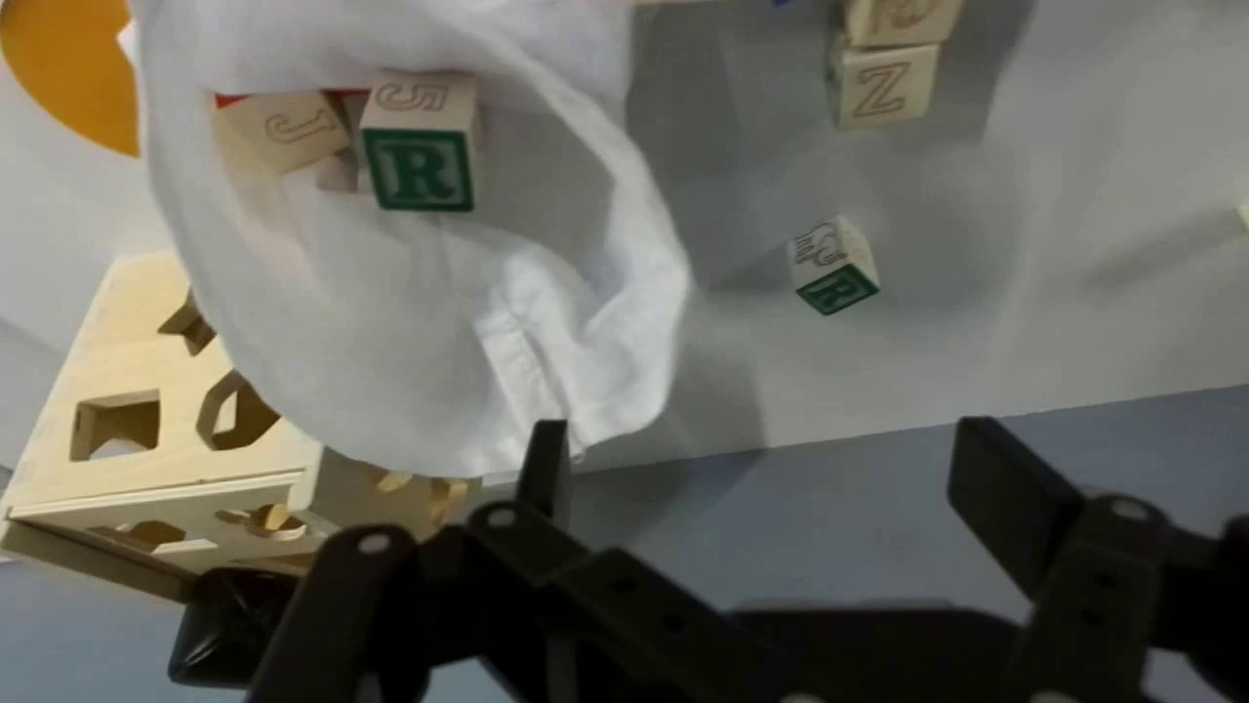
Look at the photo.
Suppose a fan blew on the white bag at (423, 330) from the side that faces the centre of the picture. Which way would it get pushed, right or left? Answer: left
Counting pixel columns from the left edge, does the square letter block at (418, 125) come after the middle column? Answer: no
